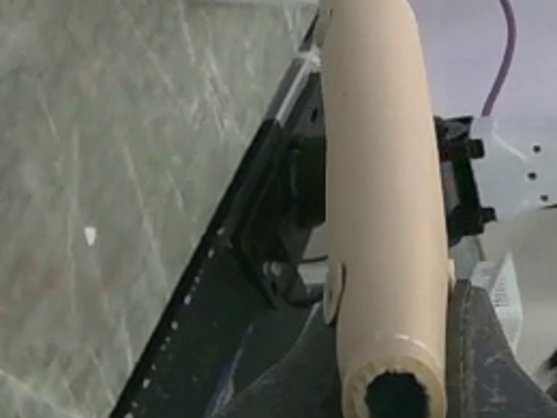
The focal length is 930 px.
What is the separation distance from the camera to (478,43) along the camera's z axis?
912 millimetres

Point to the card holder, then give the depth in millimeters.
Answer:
(382, 187), 115 millimeters

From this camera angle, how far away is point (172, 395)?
55.3 cm

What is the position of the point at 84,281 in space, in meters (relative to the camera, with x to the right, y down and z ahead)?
(-0.095, 0.037, 0.498)

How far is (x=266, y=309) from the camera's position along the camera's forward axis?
65.5 centimetres

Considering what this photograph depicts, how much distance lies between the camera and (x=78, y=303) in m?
0.49

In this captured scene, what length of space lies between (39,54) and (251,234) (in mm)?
204

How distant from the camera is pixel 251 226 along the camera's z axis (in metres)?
0.63

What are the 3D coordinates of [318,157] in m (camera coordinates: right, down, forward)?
(0.031, -0.038, 0.682)

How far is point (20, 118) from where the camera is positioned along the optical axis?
466 millimetres

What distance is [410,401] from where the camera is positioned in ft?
0.30

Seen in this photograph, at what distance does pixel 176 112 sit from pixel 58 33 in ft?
0.34

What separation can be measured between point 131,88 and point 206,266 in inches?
4.74

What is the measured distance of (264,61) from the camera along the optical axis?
0.68m

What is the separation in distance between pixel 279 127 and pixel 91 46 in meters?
0.20
